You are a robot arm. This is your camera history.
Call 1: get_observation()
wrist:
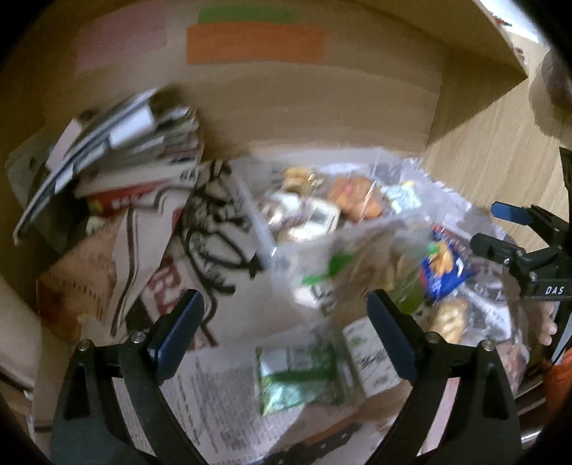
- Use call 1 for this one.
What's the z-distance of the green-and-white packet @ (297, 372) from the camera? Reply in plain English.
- Measured from the camera, the green-and-white packet @ (297, 372) is 129 millimeters away.
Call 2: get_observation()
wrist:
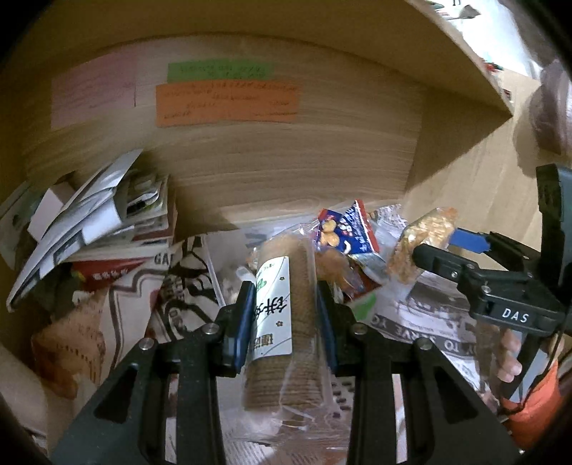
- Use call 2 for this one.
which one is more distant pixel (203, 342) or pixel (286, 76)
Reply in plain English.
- Of pixel (203, 342) and pixel (286, 76), the more remote from the camera is pixel (286, 76).
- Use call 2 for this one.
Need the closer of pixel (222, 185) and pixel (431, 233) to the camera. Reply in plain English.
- Of pixel (222, 185) and pixel (431, 233), the lower depth value goes to pixel (431, 233).
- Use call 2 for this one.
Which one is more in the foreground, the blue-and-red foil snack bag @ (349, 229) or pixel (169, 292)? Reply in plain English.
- From the camera's viewpoint, the closer of the blue-and-red foil snack bag @ (349, 229) and pixel (169, 292) is pixel (169, 292).
